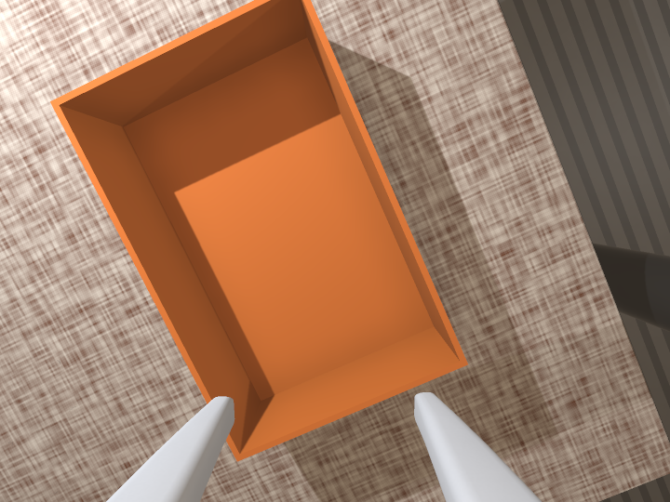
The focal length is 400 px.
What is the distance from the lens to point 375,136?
37.3cm

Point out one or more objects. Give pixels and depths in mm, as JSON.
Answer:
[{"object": "bin", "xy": [262, 222], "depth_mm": 381}]

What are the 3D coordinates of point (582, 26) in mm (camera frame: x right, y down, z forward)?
(577, -523, 936)

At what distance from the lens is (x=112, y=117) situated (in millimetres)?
342

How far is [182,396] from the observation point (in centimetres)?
40.7

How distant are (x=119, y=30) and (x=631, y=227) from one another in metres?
1.13

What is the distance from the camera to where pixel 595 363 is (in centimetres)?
39.8

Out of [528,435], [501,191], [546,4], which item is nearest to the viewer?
[501,191]

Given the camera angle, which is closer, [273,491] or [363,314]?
[363,314]

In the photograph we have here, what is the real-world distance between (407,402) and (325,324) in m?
0.12

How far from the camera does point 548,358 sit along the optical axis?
0.40 m

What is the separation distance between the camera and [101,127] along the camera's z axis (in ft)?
1.09

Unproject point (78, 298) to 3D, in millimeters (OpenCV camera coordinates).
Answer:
(-252, 47, 395)

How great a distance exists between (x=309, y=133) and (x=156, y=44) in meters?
0.16

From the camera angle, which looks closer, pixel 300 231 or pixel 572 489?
pixel 300 231

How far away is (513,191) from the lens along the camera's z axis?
37.8 centimetres

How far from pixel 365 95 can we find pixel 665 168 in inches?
38.75

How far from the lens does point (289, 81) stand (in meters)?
0.36
